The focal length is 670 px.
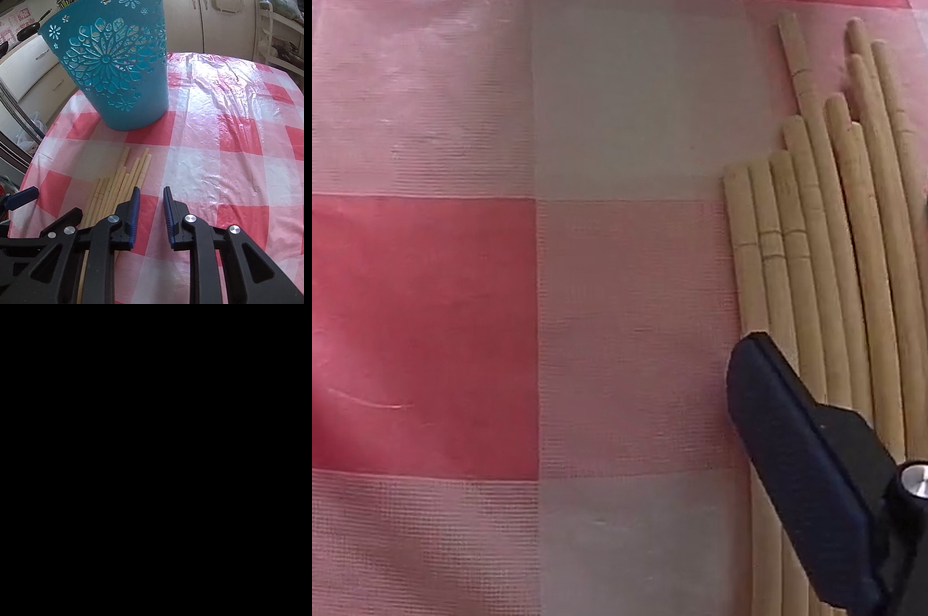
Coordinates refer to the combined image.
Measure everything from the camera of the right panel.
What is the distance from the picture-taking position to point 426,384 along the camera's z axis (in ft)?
0.40

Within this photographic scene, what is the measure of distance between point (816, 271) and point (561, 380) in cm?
5.8

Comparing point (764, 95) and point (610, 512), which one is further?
point (764, 95)

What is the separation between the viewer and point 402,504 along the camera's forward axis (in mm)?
114

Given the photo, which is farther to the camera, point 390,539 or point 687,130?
point 687,130

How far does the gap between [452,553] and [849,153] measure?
0.393 ft

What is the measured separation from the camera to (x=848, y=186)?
0.15 metres

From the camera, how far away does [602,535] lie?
11.9 cm

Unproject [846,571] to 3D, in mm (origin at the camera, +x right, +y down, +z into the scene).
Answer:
(30, 34, 78)

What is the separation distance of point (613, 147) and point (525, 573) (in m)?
0.09

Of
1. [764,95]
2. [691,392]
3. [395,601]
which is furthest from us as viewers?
[764,95]

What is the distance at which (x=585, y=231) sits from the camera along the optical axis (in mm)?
134

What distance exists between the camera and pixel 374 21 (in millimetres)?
138

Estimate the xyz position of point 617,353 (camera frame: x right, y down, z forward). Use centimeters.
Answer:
(0.0, 0.9, 12.9)

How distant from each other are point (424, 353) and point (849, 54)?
126 millimetres

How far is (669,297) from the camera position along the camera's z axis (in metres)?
0.13

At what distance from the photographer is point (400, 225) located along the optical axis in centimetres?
12.7
